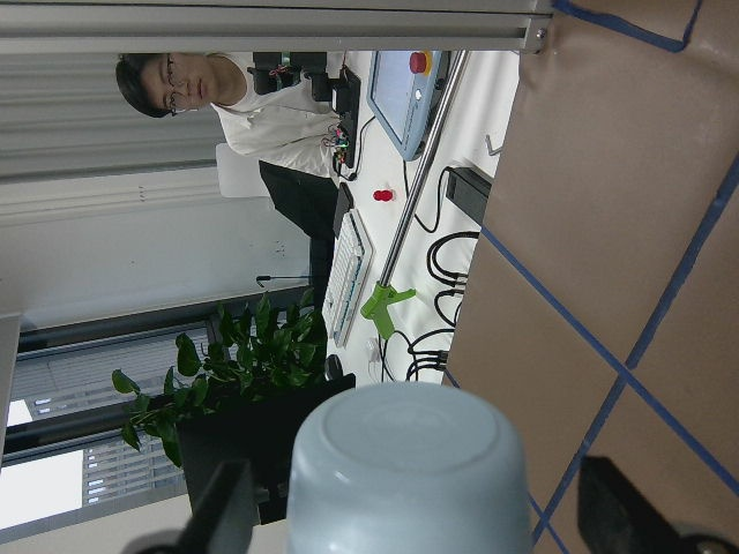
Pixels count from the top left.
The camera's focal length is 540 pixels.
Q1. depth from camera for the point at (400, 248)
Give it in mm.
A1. 864 mm from the camera.

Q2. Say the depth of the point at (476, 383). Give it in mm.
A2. Approximately 700 mm.

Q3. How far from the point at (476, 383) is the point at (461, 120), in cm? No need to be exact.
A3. 37 cm or so.

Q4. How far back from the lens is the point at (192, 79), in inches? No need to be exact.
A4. It's roughly 51 in from the lens.

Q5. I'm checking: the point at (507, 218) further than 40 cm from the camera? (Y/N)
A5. Y.

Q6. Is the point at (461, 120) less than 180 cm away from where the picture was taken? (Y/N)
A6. Y.

